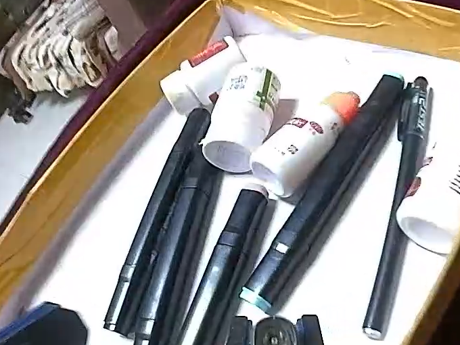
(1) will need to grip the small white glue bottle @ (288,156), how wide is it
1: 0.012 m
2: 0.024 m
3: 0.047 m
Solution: 2
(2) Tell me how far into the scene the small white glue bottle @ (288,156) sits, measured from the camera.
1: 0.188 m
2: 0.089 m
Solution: 1
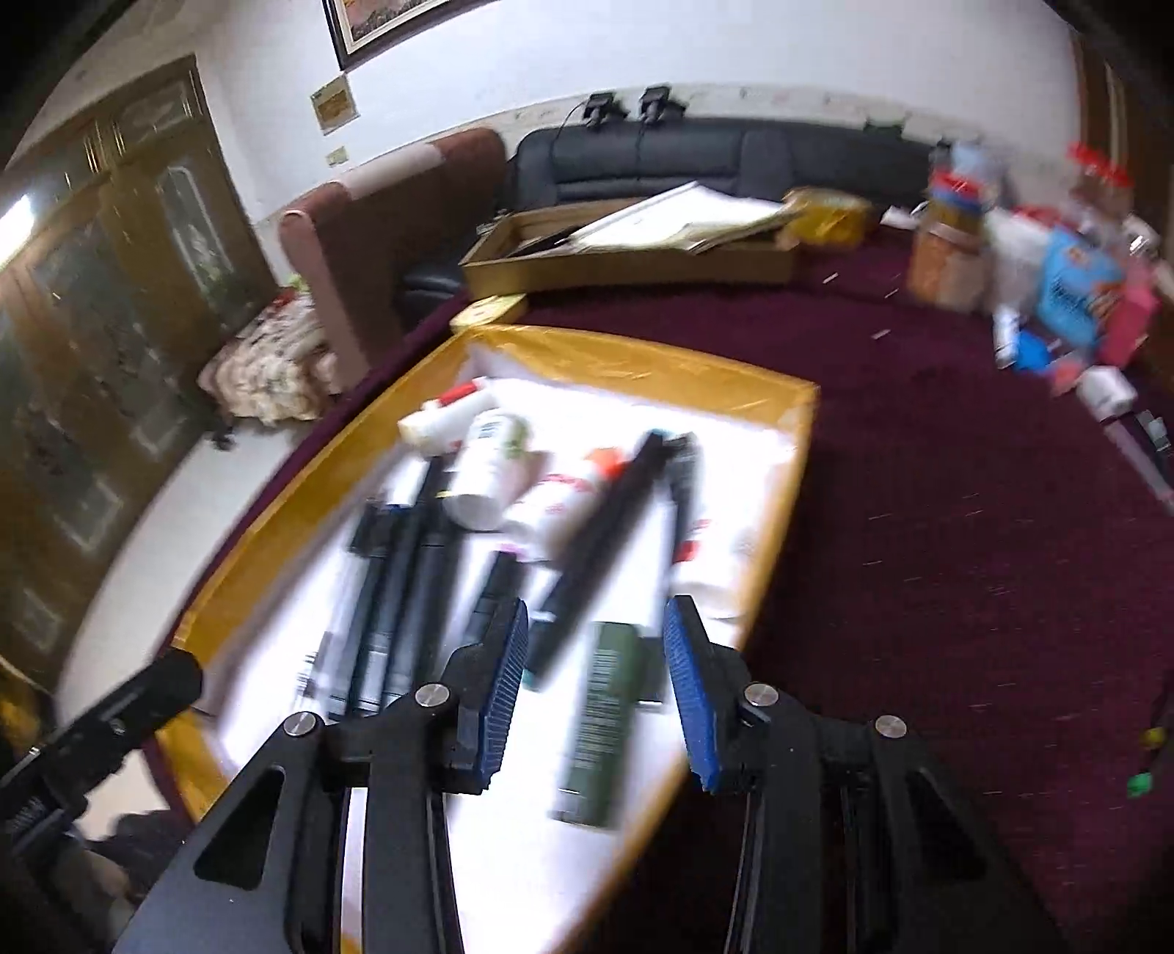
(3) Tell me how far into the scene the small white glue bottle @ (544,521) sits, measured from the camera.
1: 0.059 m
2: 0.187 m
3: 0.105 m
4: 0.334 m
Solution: 2
